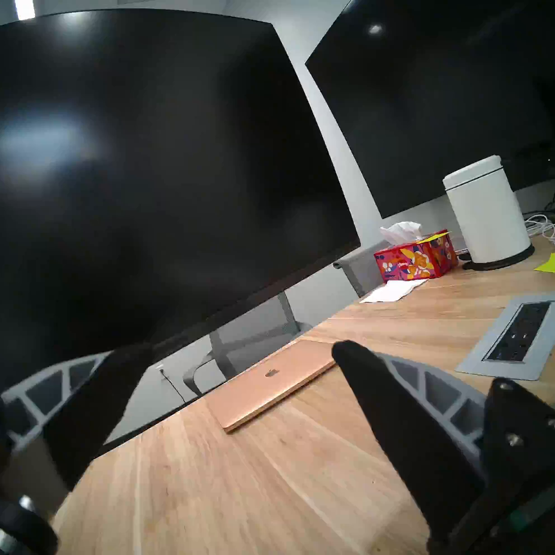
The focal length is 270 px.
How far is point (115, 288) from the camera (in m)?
0.214
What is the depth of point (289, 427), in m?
0.405
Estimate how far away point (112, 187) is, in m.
0.219
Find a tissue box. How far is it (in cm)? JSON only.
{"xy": [423, 259], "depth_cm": 79.2}
